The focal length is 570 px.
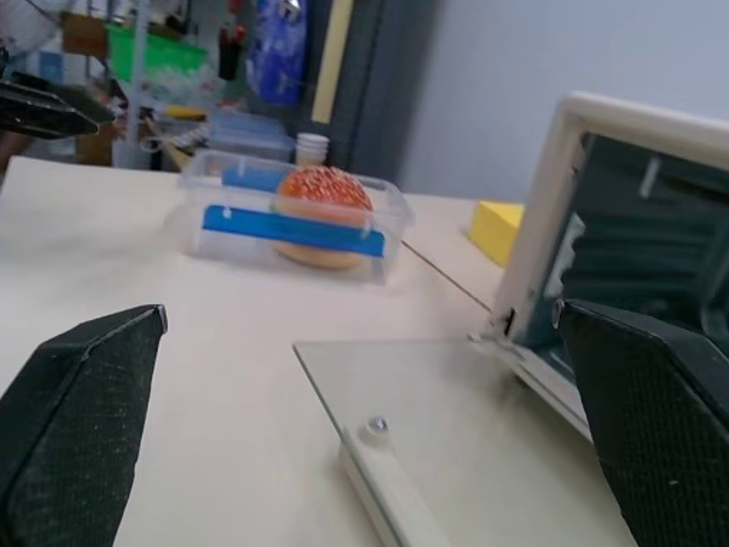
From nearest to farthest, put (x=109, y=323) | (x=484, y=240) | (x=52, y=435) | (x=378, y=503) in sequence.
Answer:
(x=52, y=435)
(x=109, y=323)
(x=378, y=503)
(x=484, y=240)

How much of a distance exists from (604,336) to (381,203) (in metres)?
0.46

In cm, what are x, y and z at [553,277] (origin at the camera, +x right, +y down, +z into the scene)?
(11.8, 0.3, 36.0)

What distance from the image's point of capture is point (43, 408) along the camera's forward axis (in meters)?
0.06

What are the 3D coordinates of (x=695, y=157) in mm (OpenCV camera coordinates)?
(156, -55, 273)

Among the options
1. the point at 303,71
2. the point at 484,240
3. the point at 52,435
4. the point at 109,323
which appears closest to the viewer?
the point at 52,435

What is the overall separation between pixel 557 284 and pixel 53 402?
1.113ft

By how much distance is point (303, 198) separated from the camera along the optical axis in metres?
0.47

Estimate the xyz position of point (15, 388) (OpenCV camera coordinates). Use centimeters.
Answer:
(-4.2, 1.4, 6.5)

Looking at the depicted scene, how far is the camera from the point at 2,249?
1.284 ft

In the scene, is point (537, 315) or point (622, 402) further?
point (537, 315)

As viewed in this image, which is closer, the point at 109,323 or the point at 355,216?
the point at 109,323

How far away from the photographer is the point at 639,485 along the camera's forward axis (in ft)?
0.26

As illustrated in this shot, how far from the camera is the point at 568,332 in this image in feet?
0.33

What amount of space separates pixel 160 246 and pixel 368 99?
642mm

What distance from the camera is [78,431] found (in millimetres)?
67

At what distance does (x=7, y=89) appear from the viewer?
34.7 cm

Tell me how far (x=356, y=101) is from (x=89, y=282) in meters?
0.74

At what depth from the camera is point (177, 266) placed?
1.486 feet

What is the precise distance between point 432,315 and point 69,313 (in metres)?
0.27

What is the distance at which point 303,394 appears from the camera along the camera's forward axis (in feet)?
1.08

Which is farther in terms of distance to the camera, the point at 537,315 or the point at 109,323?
the point at 537,315
